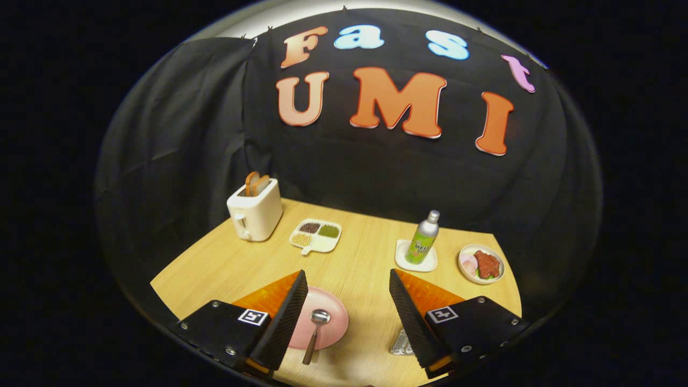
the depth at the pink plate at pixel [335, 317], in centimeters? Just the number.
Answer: 30.4
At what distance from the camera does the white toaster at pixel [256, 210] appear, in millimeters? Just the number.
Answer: 474
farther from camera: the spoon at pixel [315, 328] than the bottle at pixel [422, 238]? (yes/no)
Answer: no
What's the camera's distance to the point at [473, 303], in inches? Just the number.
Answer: 2.4
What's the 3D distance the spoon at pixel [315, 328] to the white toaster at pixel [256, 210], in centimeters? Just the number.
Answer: 40.1
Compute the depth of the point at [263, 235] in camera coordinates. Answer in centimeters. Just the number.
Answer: 52.5
